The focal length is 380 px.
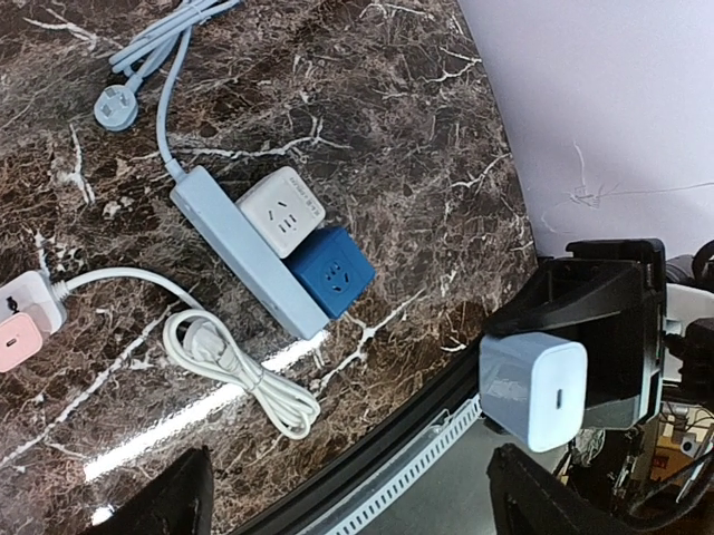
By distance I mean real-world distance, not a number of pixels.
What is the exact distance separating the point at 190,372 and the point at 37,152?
23.1 centimetres

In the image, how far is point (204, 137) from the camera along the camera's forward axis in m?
0.315

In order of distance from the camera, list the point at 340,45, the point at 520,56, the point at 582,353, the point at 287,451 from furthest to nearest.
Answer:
the point at 520,56
the point at 340,45
the point at 287,451
the point at 582,353

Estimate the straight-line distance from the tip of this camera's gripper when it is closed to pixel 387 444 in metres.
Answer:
0.391

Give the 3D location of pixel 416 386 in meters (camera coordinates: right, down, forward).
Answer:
(0.089, 0.151, 0.473)

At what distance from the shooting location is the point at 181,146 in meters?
0.302

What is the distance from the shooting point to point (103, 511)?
0.249 meters

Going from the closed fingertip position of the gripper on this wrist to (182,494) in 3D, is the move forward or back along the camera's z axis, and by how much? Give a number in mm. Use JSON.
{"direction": "back", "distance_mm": 19}

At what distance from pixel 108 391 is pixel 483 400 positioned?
0.933ft

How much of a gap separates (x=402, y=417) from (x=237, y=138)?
375 mm

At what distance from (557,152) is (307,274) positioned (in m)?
0.560

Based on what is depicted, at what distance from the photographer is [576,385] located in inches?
4.88

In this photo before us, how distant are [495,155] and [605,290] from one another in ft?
1.652

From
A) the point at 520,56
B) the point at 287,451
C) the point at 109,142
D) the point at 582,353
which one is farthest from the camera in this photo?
the point at 520,56

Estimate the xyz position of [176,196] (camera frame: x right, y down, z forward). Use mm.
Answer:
(-130, -55, 269)

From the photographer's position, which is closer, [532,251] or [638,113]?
[638,113]

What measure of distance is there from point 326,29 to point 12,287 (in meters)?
0.409

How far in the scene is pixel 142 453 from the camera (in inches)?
10.95

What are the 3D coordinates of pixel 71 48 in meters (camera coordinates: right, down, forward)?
(-0.239, -0.192, 0.234)

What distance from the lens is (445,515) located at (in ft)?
1.716

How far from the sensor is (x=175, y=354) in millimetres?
282

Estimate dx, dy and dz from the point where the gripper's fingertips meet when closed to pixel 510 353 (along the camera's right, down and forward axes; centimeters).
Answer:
(6.0, -2.1, 4.4)

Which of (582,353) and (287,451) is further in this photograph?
(287,451)

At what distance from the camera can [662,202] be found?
0.489 metres

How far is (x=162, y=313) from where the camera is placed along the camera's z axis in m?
0.296

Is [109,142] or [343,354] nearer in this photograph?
[109,142]

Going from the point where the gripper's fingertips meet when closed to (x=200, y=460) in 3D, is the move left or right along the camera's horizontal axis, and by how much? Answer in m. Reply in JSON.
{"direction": "left", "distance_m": 0.041}
